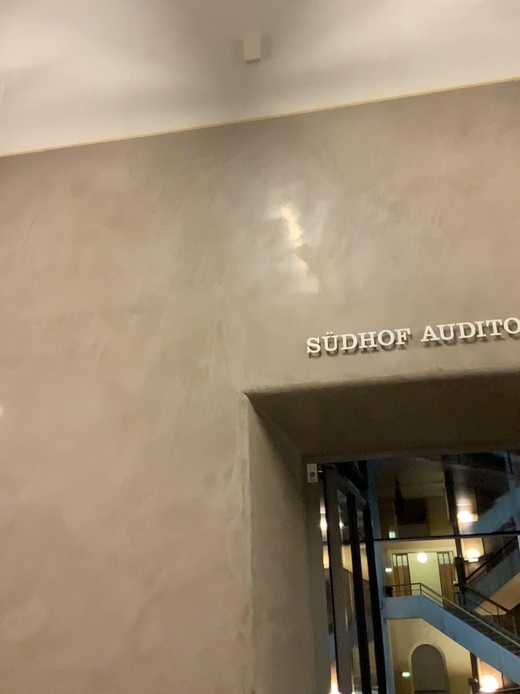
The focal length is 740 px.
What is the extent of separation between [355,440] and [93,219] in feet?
5.70

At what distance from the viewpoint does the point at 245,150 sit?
374 centimetres

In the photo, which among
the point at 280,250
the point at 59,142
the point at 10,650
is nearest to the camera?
the point at 10,650

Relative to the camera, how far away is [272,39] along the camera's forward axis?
3.95 m

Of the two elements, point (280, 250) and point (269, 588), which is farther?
point (280, 250)

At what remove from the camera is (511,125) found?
348 centimetres

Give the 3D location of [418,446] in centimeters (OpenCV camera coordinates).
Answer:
(77, 49, 363)

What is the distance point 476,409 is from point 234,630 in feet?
4.63

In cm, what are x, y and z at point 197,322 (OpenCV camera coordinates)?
(-30, -11, 347)

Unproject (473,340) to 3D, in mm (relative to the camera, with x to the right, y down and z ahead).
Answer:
(919, -30, 3160)

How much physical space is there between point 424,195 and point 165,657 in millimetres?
2307

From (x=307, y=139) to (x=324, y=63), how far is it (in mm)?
482

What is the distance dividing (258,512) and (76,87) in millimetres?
2568

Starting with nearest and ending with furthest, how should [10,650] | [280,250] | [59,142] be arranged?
[10,650]
[280,250]
[59,142]

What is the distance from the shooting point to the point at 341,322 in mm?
3321

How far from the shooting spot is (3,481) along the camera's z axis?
11.1ft

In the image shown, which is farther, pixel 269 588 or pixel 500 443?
pixel 500 443

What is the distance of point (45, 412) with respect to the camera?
347cm

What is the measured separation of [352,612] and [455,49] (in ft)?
9.47

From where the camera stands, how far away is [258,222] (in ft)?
11.7

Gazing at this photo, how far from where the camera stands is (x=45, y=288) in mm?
3697

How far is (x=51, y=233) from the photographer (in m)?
3.81

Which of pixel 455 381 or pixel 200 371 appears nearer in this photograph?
pixel 455 381
